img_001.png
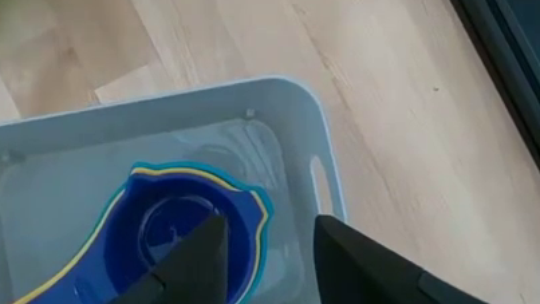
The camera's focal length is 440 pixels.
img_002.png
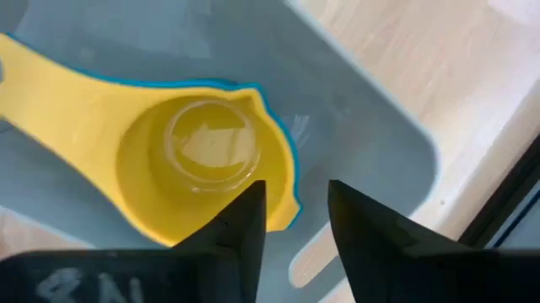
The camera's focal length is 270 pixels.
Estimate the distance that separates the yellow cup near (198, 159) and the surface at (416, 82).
about 14.9 centimetres

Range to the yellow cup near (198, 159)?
about 16.7 centimetres

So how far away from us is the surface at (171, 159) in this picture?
about 16.2 centimetres

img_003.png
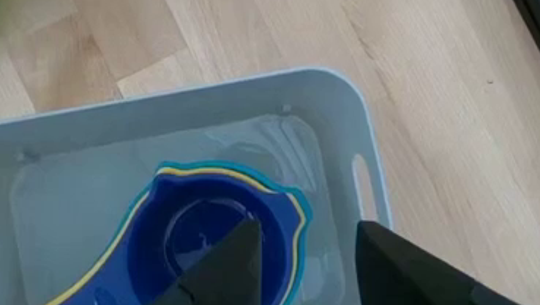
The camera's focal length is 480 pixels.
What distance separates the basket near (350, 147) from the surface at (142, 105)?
about 9.9 centimetres

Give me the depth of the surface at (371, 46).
about 28.6 centimetres

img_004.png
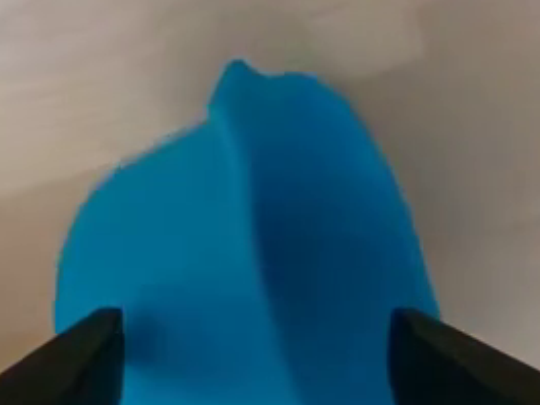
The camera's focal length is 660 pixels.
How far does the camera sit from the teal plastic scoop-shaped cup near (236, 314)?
about 10.9 centimetres

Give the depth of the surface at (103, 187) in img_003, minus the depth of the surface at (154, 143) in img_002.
12.6 centimetres

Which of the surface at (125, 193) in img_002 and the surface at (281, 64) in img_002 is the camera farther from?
the surface at (281, 64) in img_002

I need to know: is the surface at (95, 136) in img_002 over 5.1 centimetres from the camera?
yes

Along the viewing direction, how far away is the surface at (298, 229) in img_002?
about 17.1 centimetres

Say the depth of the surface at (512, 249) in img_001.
about 30.0 centimetres

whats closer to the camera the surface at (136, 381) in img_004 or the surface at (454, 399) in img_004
the surface at (454, 399) in img_004

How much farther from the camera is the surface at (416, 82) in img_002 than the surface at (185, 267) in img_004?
6.9 centimetres

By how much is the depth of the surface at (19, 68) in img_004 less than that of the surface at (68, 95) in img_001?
8.4 centimetres

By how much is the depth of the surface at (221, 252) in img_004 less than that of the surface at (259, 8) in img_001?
17.8 centimetres

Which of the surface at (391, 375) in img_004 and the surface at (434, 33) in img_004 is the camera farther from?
the surface at (434, 33) in img_004

